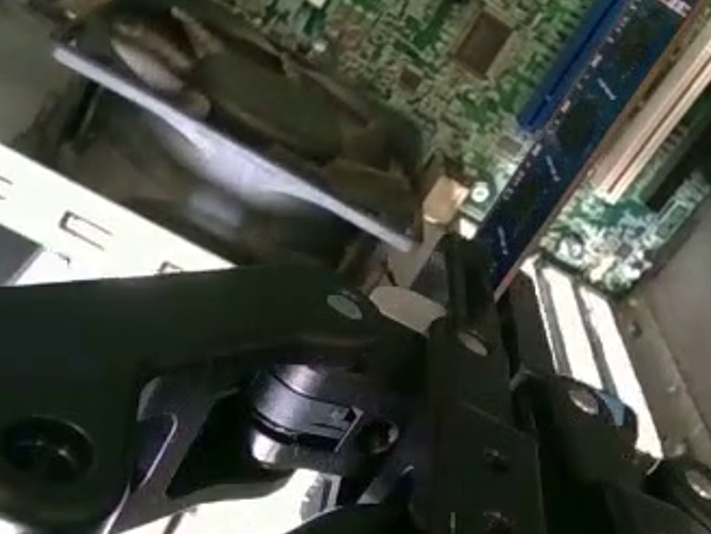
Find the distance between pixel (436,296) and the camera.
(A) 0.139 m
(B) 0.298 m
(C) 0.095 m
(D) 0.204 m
(A) 0.139 m
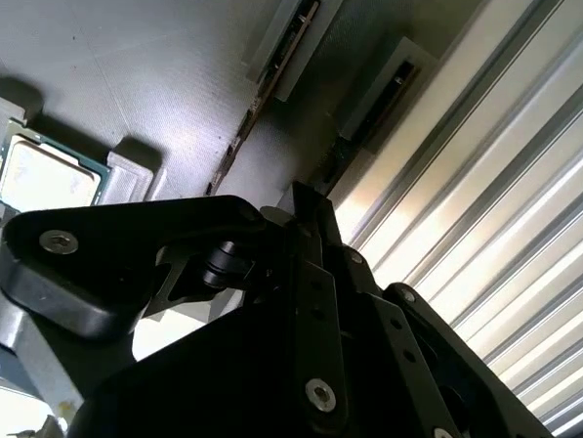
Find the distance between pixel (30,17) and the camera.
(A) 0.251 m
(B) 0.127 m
(B) 0.127 m
